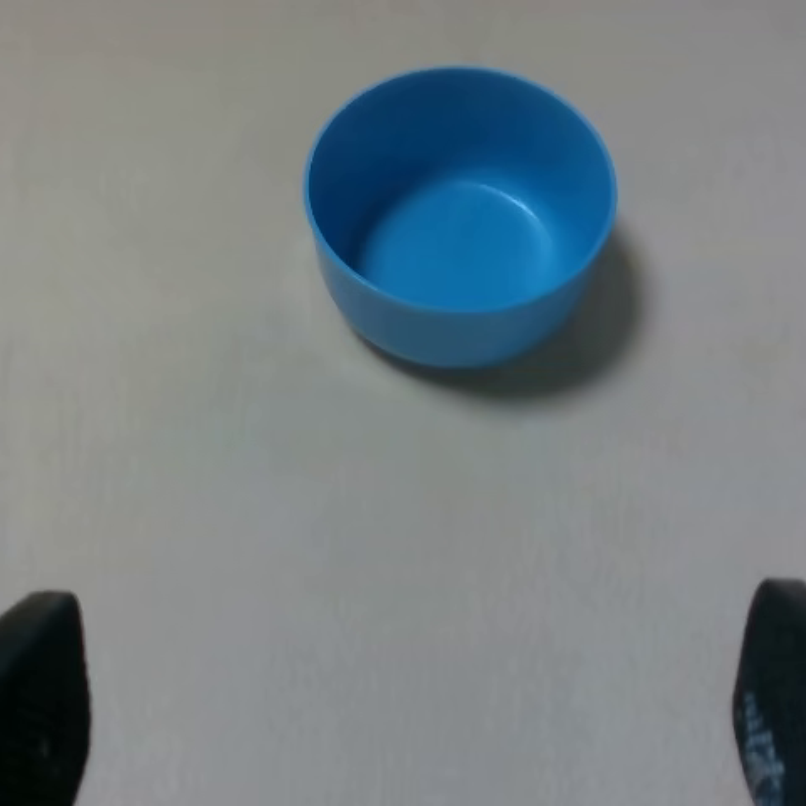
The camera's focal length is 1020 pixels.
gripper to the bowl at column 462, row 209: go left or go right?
right

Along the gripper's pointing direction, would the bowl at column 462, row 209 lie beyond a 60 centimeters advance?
No.

